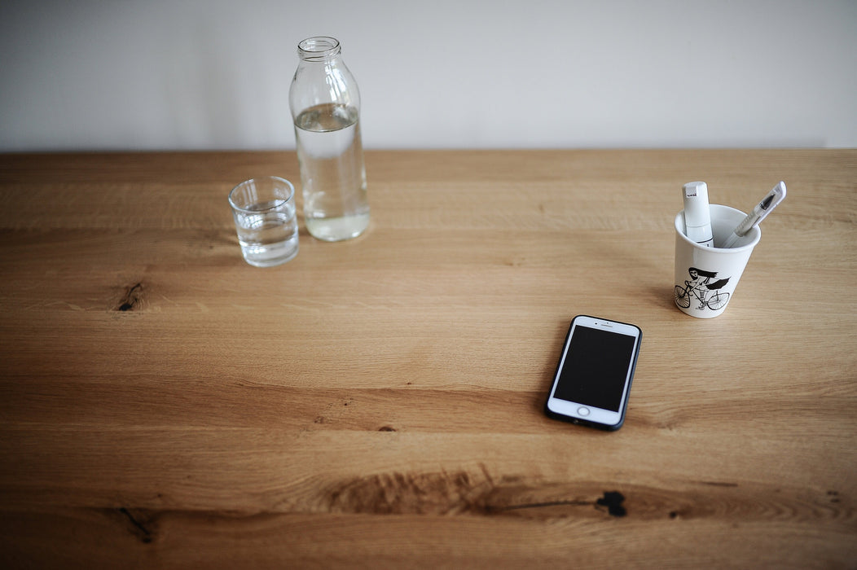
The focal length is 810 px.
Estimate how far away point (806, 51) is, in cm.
100.6
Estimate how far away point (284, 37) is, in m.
1.022
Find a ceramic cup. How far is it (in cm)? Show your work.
Location: (710, 264)
Endpoints: (691, 315), (732, 208)
Apparent span = √((732 − 691)² + (315 − 208)²) = 115 px
Real span ≈ 11.5 cm
Distance = focal length × real span ÷ apparent span = 810 × 11.5 ÷ 115 = 81.0 cm
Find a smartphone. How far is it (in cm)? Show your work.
Location: (595, 373)
Endpoints: (578, 423), (612, 321)
Apparent span = √((612 − 578)² + (423 − 321)²) = 108 px
Real span ≈ 10.2 cm
Distance = focal length × real span ÷ apparent span = 810 × 10.2 ÷ 108 = 76.5 cm
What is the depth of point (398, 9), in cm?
99.3
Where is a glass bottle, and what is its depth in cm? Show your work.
Location: (328, 142)
Endpoints: (318, 37), (339, 239)
Apparent span = √((339 − 318)² + (239 − 37)²) = 203 px
Real span ≈ 22.8 cm
Distance = focal length × real span ÷ apparent span = 810 × 22.8 ÷ 203 = 91.0 cm
